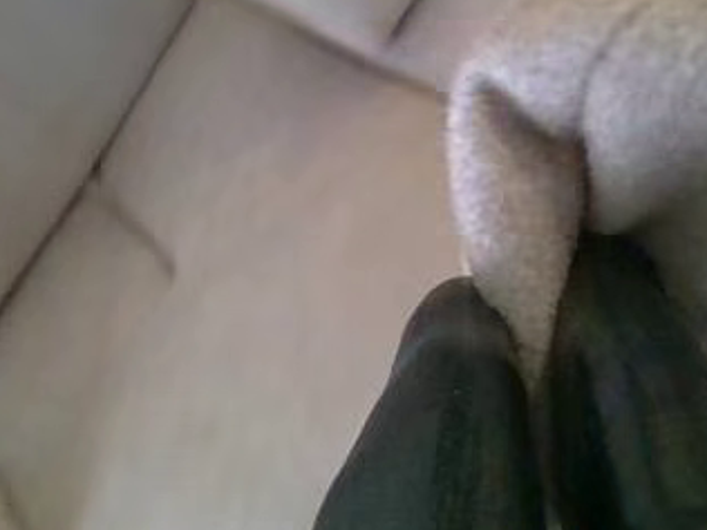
(1) Depth difference? the spot at (309, 117) vs. the spot at (533, 285).
Solution: approximately 0.778 m
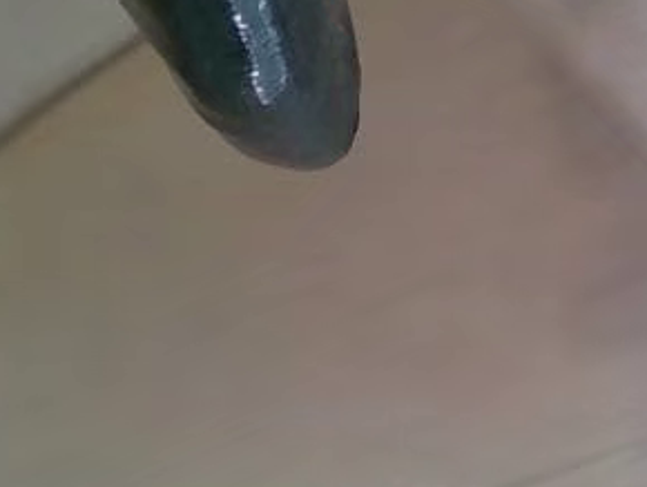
(2) Depth difference? the spot at (583, 485) vs. the spot at (148, 3).
Solution: approximately 0.376 m
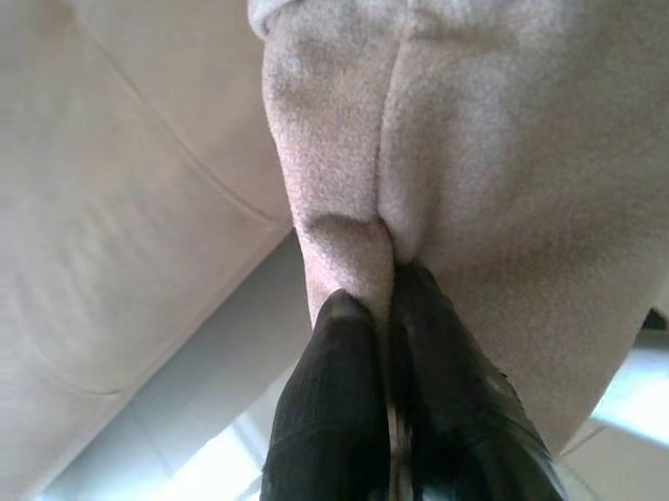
(3) Depth difference? the spot at (261, 200) vs. the spot at (376, 284).
Solution: approximately 0.289 m
